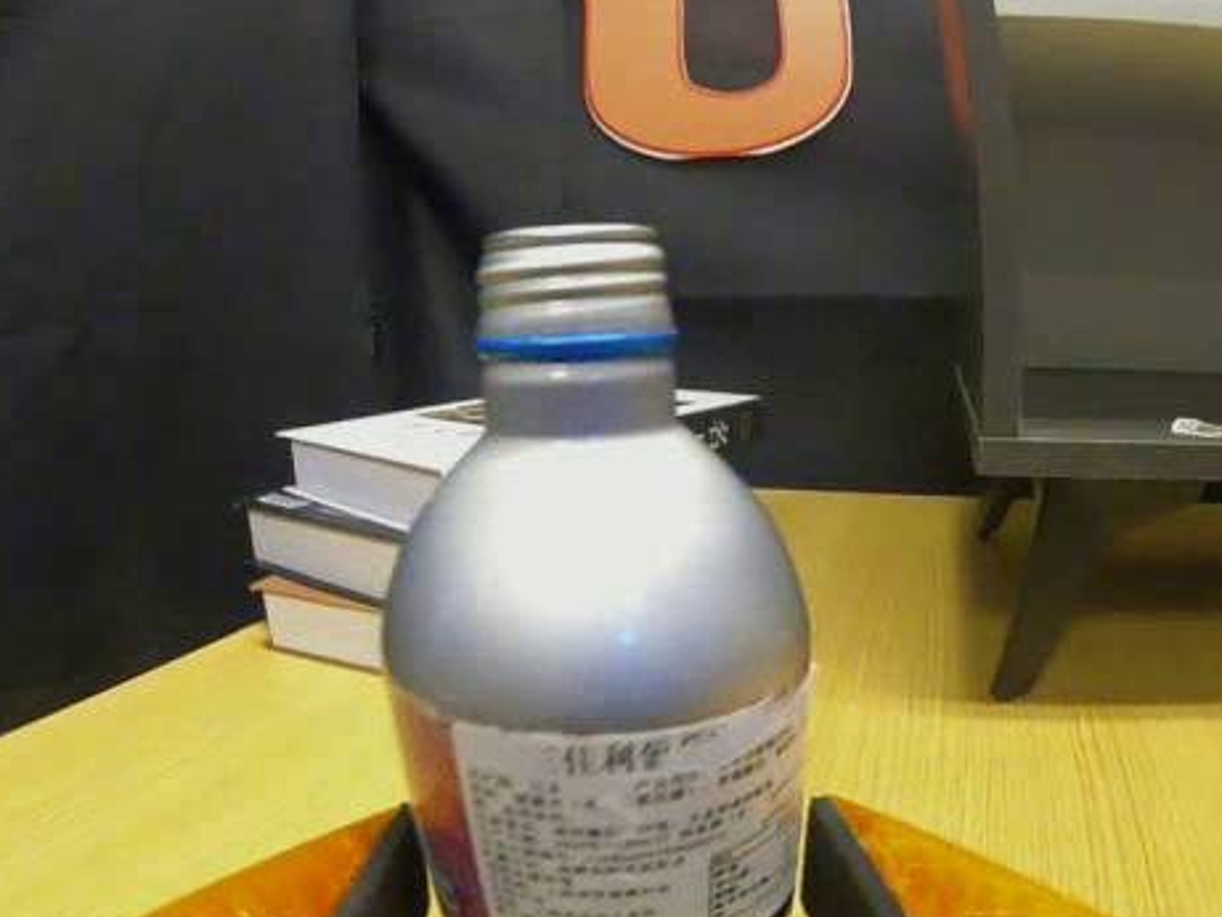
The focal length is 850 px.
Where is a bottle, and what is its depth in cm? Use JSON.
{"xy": [595, 589], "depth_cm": 9.9}
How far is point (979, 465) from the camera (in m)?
0.304
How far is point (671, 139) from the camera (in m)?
0.721
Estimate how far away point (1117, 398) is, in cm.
37.9
